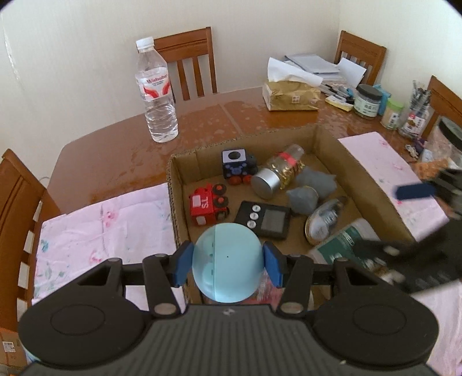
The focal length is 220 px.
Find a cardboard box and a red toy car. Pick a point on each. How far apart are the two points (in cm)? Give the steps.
Cardboard box: pixel (190, 170), depth ≈ 31.7 cm
Red toy car: pixel (209, 208), depth ≈ 26.6 cm
Difference in the image plane ≈ 6.2 cm
Depth difference = 31.7 - 26.6 = 5.1 cm
Straight-line distance = √(difference in the image plane² + depth difference²) = √(6.2² + 5.1²) = 8.0 cm
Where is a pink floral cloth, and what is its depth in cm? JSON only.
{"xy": [130, 227], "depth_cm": 29.9}
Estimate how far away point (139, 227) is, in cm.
29.8
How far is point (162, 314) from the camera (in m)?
0.057
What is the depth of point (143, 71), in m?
0.318
